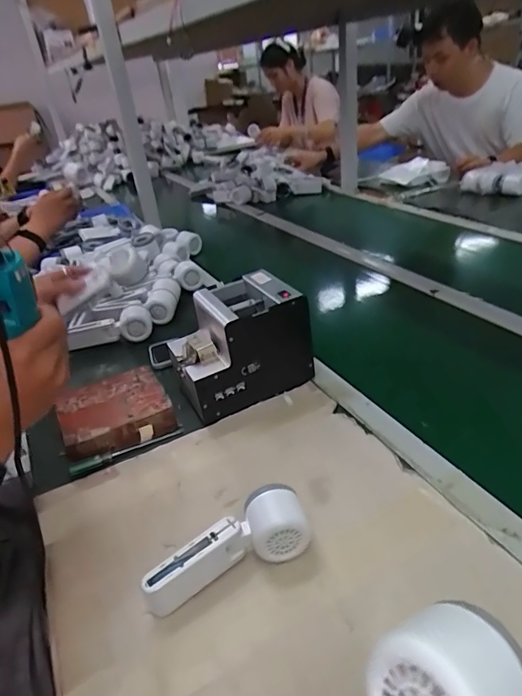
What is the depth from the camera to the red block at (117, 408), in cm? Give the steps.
Edges: (61, 434), (169, 397)
Actual size across the view ≈ 16.4 cm
Apparent size = √((169 - 61)² + (434 - 397)²) = 114 px
Focal length ≈ 470 px
Distance from the camera = focal length · actual size / apparent size = 470 · 16.4 / 114 = 67.6 cm
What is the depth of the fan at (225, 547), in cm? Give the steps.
Edges: (140, 585), (304, 511)
Actual size across the view ≈ 17.7 cm
Apparent size = √((304 - 140)² + (585 - 511)²) = 180 px
Distance from the camera = focal length · actual size / apparent size = 470 · 17.7 / 180 = 46.2 cm
